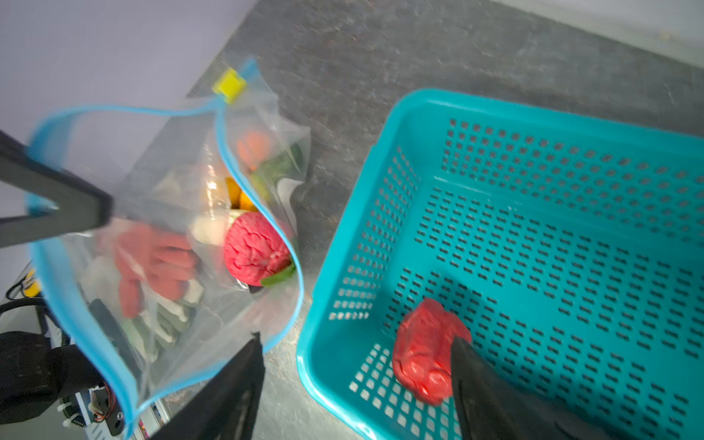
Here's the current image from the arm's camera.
how far do the fingers have to go forward to get to the teal perforated basket at pixel 524,214
Options: 17.9 cm | 7.9 cm | 26.8 cm | 11.9 cm
17.9 cm
Checking alignment with the teal perforated basket at pixel 524,214: does the arm go left or right?
Options: left | right
right
